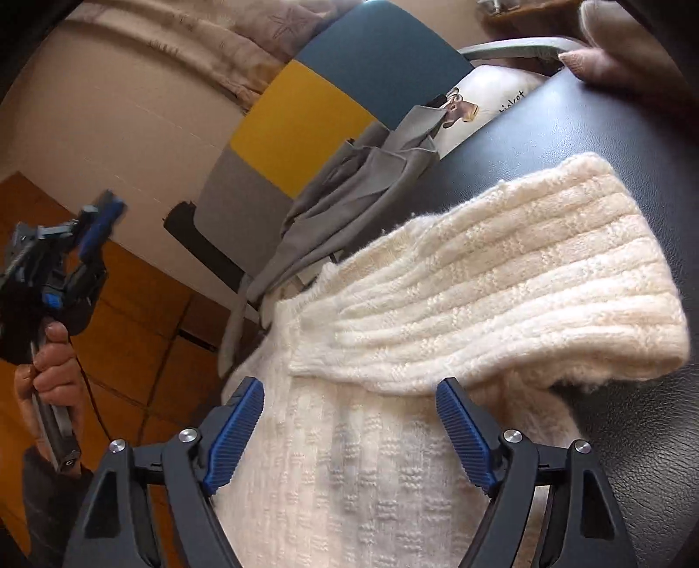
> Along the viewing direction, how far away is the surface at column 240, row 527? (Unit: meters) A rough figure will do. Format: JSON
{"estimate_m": 0.22}
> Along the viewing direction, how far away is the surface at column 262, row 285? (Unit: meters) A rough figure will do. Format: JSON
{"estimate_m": 0.86}
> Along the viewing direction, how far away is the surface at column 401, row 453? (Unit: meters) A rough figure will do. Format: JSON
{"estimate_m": 0.14}
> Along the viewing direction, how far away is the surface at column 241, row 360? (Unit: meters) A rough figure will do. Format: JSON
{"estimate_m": 0.52}
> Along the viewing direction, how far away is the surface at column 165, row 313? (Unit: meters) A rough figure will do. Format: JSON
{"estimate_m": 1.19}
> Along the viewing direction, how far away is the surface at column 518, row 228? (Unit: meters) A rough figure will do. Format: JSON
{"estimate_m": 0.12}
